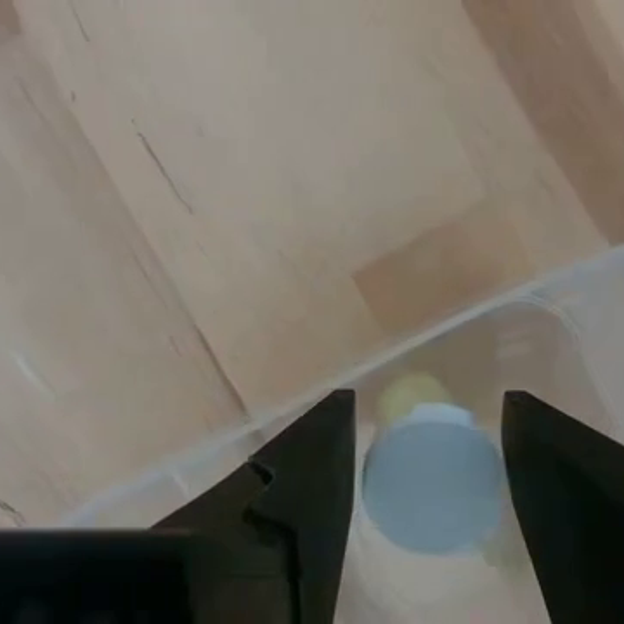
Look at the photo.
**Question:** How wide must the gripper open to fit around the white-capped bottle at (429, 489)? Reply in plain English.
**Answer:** The white-capped bottle at (429, 489) is approximately 2.4 cm in width.

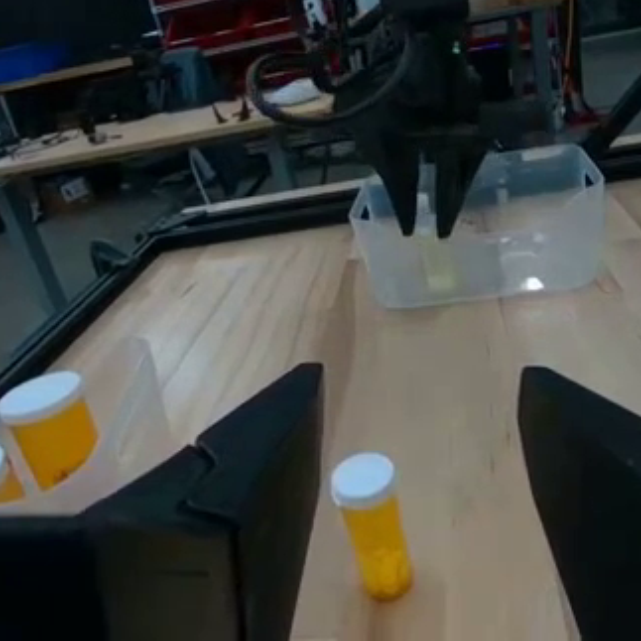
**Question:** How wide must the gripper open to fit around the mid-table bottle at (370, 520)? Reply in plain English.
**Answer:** The mid-table bottle at (370, 520) is approximately 2.3 cm in width.

